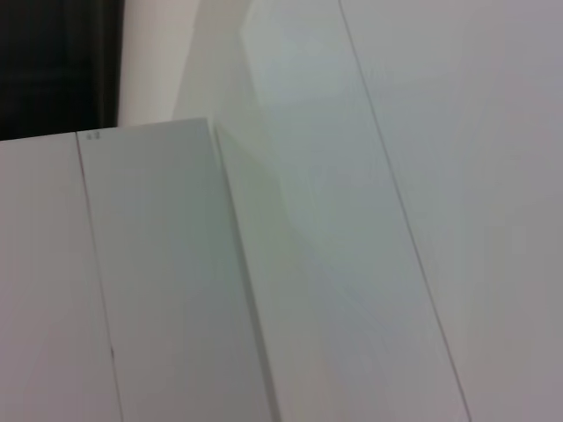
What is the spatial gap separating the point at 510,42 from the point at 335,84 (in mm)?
333

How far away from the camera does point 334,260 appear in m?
0.881

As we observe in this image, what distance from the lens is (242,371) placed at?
138.8cm

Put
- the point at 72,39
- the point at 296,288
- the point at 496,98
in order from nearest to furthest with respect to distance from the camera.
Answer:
1. the point at 496,98
2. the point at 296,288
3. the point at 72,39

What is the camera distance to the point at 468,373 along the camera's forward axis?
23.99 inches

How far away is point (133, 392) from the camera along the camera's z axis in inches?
53.12

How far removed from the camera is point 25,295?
4.508ft

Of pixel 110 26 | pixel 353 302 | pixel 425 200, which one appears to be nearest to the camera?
pixel 425 200

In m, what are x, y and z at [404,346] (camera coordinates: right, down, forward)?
(0.157, 0.181, 0.722)

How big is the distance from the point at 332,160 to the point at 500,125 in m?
0.349

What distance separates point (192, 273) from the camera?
143.6 cm

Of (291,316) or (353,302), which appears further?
(291,316)

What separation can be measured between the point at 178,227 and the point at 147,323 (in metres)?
0.265

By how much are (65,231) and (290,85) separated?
32.07 inches

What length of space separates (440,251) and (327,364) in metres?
0.428

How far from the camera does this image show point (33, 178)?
4.753 ft

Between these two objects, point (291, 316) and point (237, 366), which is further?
point (237, 366)

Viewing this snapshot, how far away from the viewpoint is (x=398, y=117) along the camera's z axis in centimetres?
66.2

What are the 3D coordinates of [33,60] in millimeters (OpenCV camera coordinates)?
(-2336, -1407, 4957)

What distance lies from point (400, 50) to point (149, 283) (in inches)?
39.49

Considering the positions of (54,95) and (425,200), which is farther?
(54,95)

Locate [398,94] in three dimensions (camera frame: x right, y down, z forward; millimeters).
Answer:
(136, -144, 653)

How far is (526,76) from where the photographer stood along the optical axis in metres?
0.478
